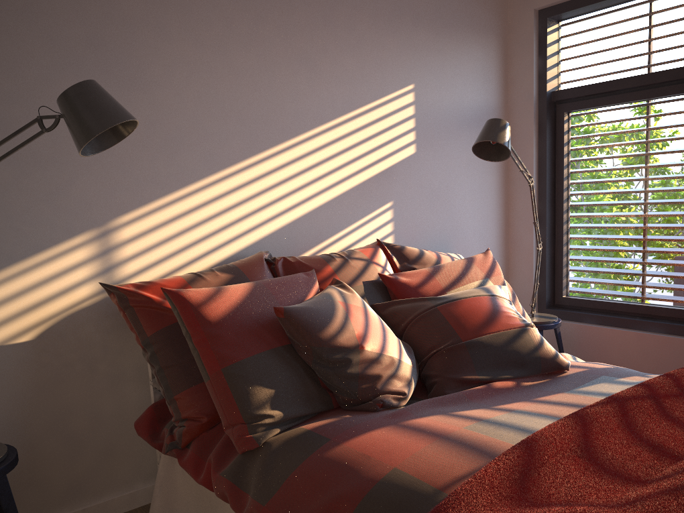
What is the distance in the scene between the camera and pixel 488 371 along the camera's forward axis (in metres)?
2.22

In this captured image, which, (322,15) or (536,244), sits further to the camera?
(536,244)

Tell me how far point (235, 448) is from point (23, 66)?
1540 millimetres

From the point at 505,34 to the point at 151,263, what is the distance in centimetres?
274

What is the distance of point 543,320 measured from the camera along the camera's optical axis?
11.3 ft

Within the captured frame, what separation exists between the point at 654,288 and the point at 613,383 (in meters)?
1.59

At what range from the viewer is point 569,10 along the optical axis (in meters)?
3.62

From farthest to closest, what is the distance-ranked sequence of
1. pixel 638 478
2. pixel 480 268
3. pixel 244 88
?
pixel 480 268 → pixel 244 88 → pixel 638 478

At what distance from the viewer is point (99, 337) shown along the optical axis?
2339 mm

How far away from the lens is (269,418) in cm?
190

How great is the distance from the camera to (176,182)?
252 centimetres

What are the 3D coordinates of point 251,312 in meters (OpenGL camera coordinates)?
(-0.32, -0.20, -2.07)

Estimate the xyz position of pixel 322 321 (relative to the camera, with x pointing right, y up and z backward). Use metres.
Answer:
(-0.07, -0.23, -2.06)

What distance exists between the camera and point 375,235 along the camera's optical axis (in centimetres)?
325

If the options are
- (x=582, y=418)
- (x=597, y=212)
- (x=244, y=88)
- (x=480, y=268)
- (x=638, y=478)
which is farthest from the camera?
(x=597, y=212)

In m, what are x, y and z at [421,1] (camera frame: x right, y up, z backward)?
(0.44, 1.42, -3.39)

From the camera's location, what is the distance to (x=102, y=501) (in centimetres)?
236

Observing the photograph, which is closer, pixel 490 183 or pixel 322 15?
pixel 322 15

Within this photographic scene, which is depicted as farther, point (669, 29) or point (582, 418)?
point (669, 29)

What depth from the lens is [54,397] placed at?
224cm

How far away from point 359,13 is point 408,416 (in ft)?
7.06

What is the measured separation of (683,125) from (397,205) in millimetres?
1621

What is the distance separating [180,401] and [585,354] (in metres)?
2.62
